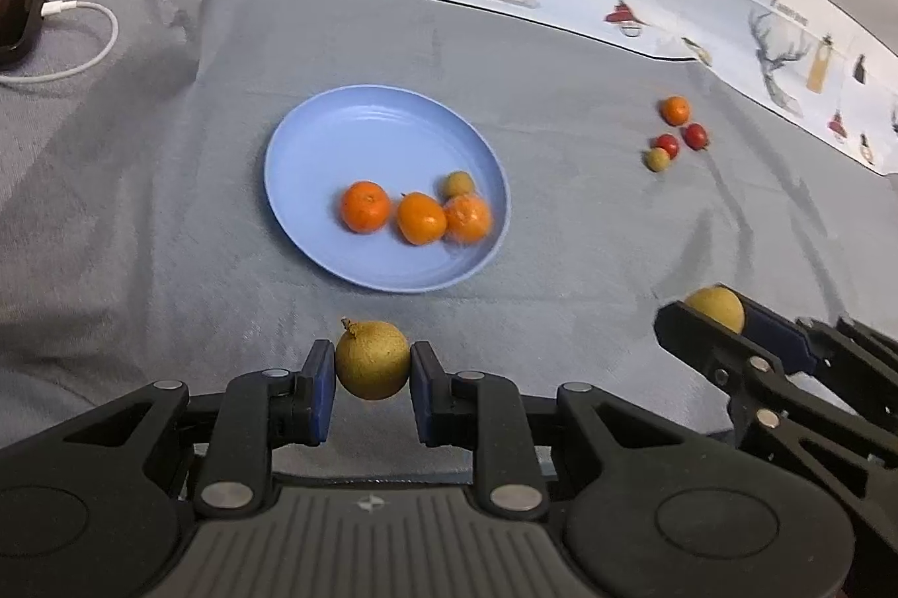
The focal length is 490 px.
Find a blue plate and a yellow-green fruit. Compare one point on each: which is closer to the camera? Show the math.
Blue plate: pixel (397, 139), depth ≈ 42.0 cm
Yellow-green fruit: pixel (372, 363), depth ≈ 13.6 cm
Comparison: 13.6 < 42.0
Closer to the camera: yellow-green fruit
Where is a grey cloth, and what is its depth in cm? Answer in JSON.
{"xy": [82, 252], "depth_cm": 24.5}
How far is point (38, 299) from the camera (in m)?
0.206
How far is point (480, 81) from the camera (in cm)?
49.6
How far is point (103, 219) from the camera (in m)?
0.273
